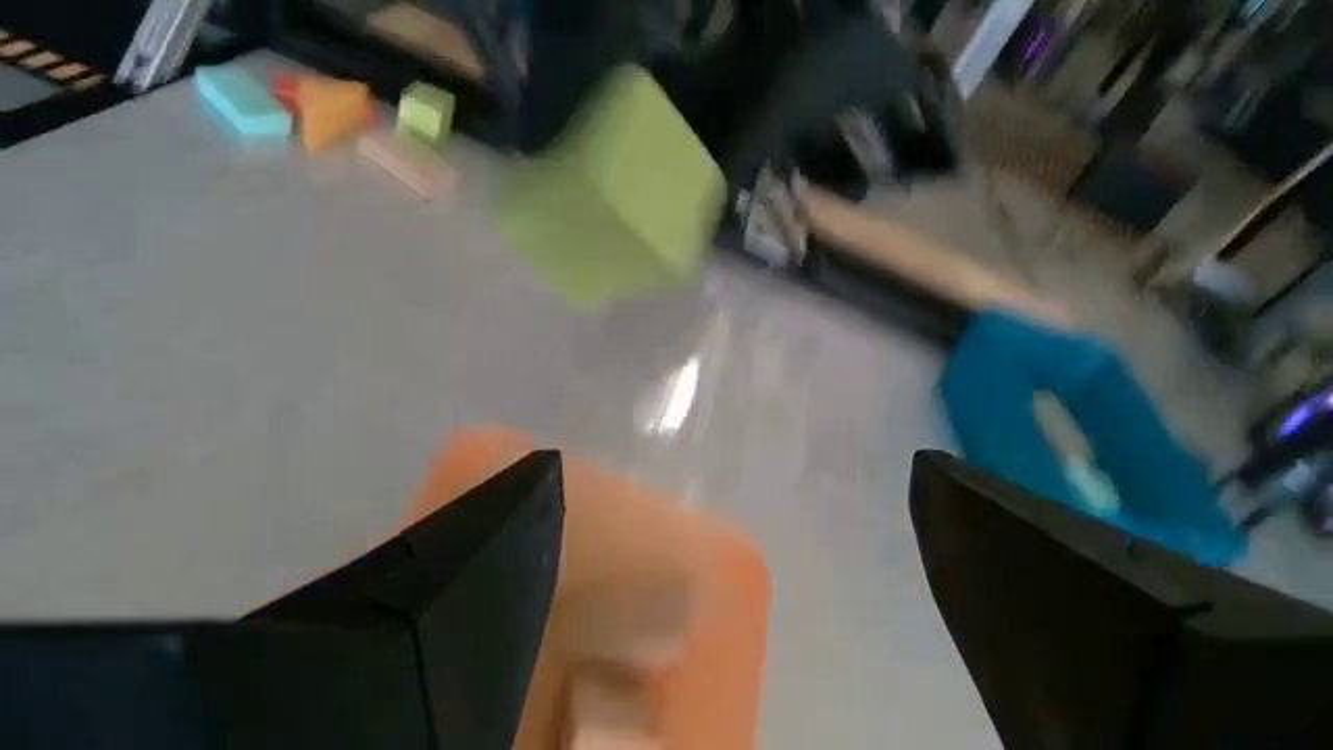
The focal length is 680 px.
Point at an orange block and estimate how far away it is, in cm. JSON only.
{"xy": [330, 101], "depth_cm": 45.0}
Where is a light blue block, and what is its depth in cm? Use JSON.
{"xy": [238, 96], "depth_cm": 43.8}
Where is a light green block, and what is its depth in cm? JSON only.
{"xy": [423, 103], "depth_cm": 47.7}
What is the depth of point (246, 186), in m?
0.402
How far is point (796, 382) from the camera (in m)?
0.458
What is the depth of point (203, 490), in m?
0.268
